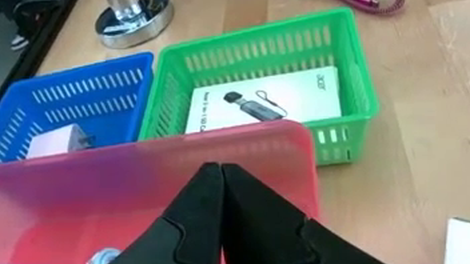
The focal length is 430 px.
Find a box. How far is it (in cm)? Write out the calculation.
Location: (295, 96)
Opposite edges: (188, 112), (338, 91)
Span in pixels = sqrt((338 - 188)^2 + (112 - 91)^2) = 151 px
True span: about 11.6 cm
Depth = focal length * true span / span in pixels = 430 * 11.6 / 151 = 33.0 cm
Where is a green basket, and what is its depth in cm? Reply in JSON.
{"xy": [305, 43], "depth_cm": 33.7}
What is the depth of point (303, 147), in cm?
24.2
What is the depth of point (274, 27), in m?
0.33
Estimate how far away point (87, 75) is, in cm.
39.0
